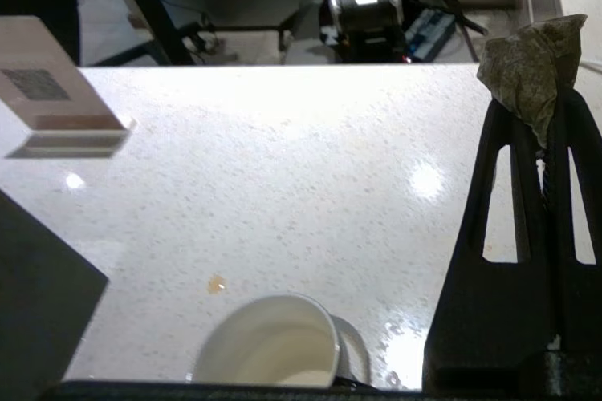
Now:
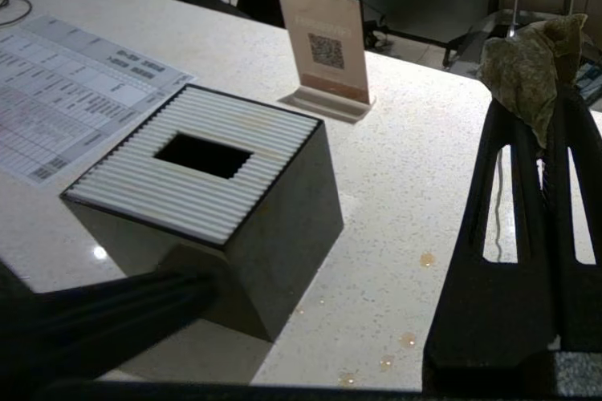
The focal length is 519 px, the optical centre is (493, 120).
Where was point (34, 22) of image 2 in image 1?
out of view
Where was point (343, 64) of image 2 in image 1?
[66, 94]
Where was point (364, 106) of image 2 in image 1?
[118, 133]
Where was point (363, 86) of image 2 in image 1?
[104, 110]
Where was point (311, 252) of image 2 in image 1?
[53, 327]
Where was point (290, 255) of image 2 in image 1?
[7, 346]
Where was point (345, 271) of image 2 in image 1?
[117, 330]
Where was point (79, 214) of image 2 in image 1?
out of view
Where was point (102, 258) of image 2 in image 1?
out of view
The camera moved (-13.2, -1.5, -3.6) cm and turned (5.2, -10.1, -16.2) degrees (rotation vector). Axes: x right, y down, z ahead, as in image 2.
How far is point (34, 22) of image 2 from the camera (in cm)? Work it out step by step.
In image 1: out of view, so can't triangulate
Estimated depth: about 74.2 cm
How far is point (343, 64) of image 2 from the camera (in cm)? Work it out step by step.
In image 1: (66, 94)
Lens distortion: small
Corrected for the turn = (66, 94) rotated by (-5.2, 10.1, 16.2) degrees = (218, 49)
Disparity in x = 218 - 343 = -125 px
Pixels from centre = 218 - 493 = -275 px
Depth = (focal length * move right - pixels from centre * move ahead) / disparity = (519 * (-13.2) - (-275) * (-3.6)) / (-125) = (-6850.8 - 990) / (-125) = -7840.8 / (-125) = 62.7 cm
